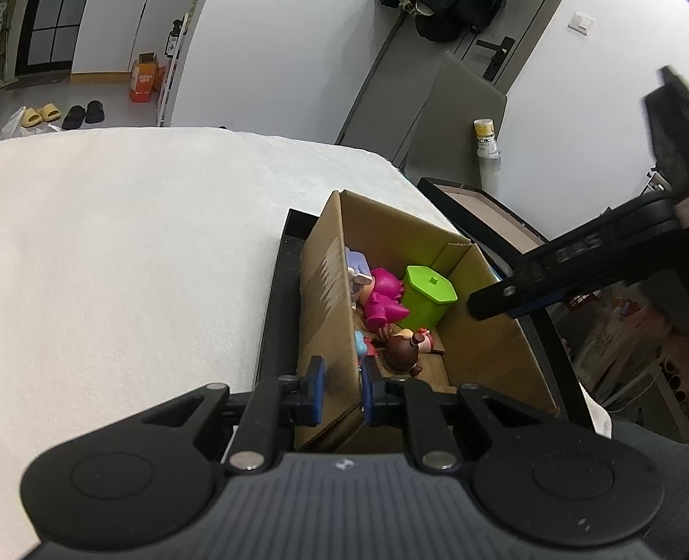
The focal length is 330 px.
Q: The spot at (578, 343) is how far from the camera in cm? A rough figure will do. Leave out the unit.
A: 74
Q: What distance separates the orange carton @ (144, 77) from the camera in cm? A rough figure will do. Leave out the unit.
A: 144
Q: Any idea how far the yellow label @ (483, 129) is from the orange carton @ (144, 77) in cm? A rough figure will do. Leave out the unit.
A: 188
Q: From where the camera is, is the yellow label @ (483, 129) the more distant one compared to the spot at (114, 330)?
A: Yes
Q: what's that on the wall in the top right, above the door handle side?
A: It looks like a white wall switch.
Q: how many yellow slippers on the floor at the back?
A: Two
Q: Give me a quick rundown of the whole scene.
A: A black two-jaw gripper is at the edge of an open cardboard box holding small colourful toys and a green lidded container. The box sits in a black tray on a table with a white cover, and another dark arm reaches in from the right. Behind it are a grey door, a chair and some footwear on the floor.
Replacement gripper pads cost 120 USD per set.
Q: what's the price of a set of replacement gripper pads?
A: 120 USD
